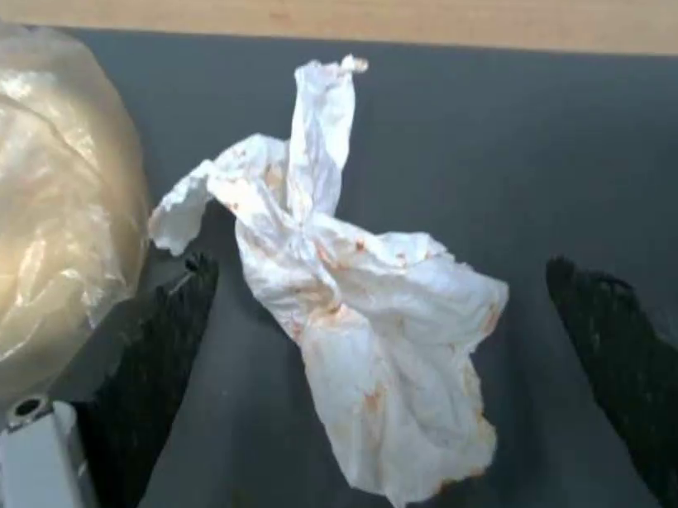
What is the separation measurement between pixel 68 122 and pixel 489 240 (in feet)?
0.478

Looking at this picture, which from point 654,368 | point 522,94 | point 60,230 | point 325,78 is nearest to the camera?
point 654,368

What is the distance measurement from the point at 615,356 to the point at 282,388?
0.095m

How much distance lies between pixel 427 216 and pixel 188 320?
9.6 cm

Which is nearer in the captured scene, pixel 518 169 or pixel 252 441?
pixel 252 441

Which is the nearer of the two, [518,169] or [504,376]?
[504,376]

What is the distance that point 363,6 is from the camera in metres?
0.247

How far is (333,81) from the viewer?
0.153 metres

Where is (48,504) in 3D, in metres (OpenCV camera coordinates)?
(-0.043, 0.028, 0.061)

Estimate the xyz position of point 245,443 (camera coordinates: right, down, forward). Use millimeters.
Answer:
(-29, 44, 125)

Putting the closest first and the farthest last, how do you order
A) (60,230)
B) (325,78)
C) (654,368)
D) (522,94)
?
1. (654,368)
2. (60,230)
3. (325,78)
4. (522,94)

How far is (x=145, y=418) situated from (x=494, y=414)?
10.0 centimetres

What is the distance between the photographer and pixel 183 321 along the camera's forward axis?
0.350 ft

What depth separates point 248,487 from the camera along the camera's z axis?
119mm

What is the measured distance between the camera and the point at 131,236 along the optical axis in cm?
13.6

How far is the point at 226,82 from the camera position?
209 mm

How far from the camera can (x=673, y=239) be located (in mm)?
158

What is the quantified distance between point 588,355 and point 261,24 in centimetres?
21.2

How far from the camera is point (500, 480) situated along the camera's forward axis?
11.7 cm

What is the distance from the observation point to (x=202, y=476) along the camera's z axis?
121mm

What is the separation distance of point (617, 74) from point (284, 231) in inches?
7.69

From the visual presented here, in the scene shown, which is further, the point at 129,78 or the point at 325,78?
the point at 129,78

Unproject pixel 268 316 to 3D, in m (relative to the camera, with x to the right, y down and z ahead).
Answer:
(-0.025, 0.017, 0.145)
